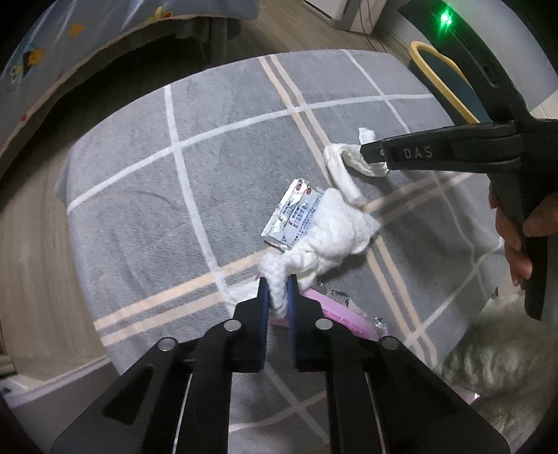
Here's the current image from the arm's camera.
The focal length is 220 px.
[request] How far back from the lens is pixel 378,379?
[reply] It's about 5.5 cm away.
[request] Less than 10 cm from the camera: is that where pixel 385,74 is?
[reply] No
[request] What's the depth to pixel 226,314?
[reply] About 14.3 cm from the camera.
[request] Which of these is closer to the viewer: pixel 166,75 or pixel 179,168?
[reply] Pretty sure it's pixel 179,168.
